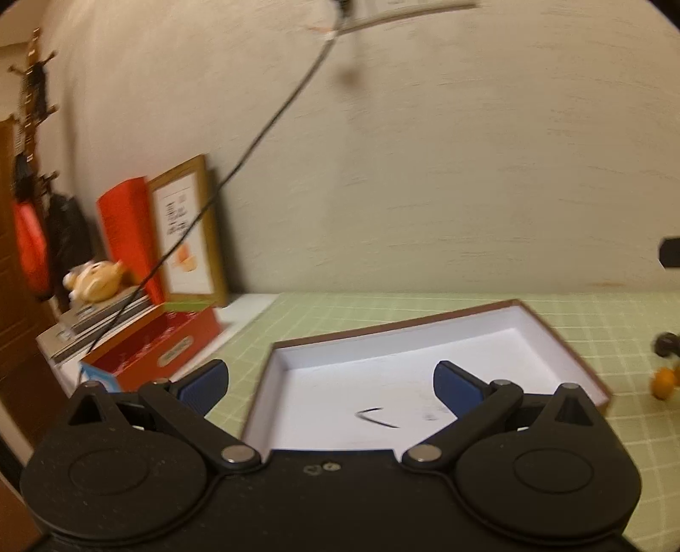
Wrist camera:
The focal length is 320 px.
### What's the distance from my viewpoint to pixel (396, 223)?
A. 53.2 cm
B. 111.3 cm
A.

### What's the distance from my viewpoint to pixel (492, 284)?
A. 49.7 cm
B. 24.3 cm
A.

### What's the distance from my viewpoint to pixel (454, 279)?
A. 87.0 cm
B. 239.4 cm
C. 144.3 cm
D. 52.5 cm
D.

